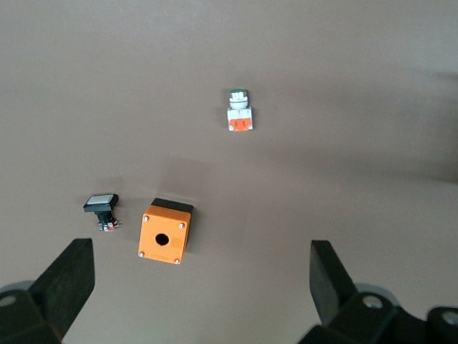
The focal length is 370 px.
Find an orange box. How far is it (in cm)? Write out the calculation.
Position in the image: (166, 219)
Edge pixels: (158, 260), (170, 201)
Apparent size = √((170 − 158)² + (260 − 201)²) = 60 px
Actual size ≈ 9.6 cm
Distance = focal length × actual size / apparent size = 370 × 9.6 / 60 = 59.2 cm
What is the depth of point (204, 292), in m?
0.667
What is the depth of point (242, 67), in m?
0.581
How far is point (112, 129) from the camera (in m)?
0.621
